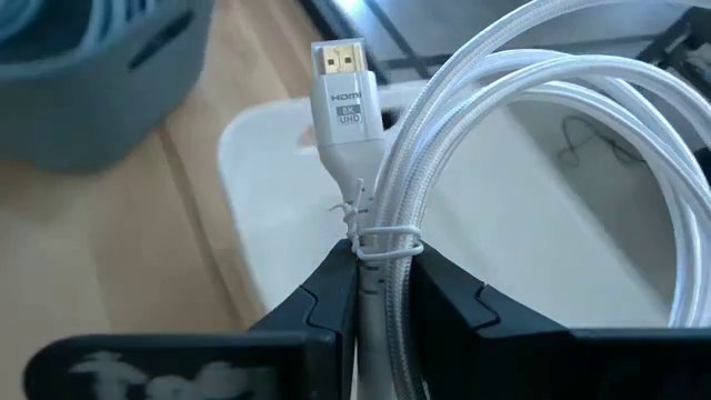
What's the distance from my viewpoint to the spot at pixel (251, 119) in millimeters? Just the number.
232
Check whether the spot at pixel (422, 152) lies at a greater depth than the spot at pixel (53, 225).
no
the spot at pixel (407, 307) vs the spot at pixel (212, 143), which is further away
spot at pixel (212, 143)
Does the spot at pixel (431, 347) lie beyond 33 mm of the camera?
yes
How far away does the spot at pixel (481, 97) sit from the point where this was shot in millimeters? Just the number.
96
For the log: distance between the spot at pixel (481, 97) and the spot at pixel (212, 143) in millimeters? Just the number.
167
